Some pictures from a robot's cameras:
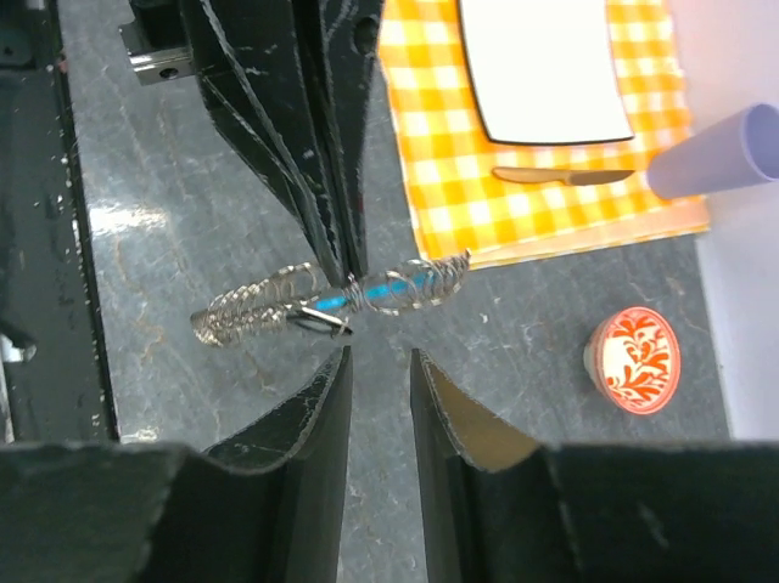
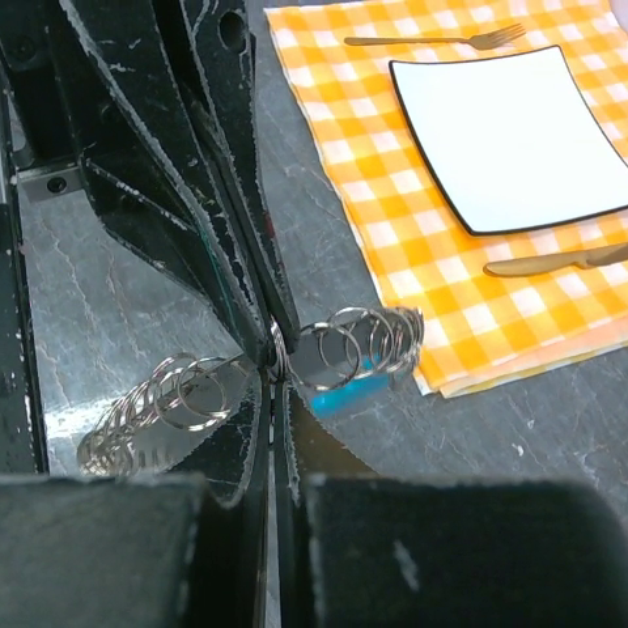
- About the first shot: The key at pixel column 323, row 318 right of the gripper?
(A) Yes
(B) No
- (B) No
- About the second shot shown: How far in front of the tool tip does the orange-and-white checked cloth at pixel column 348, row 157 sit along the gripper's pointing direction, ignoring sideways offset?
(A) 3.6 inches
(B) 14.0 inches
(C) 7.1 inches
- (B) 14.0 inches
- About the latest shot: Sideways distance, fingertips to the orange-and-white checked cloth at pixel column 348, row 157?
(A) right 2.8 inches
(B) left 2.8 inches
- (A) right 2.8 inches
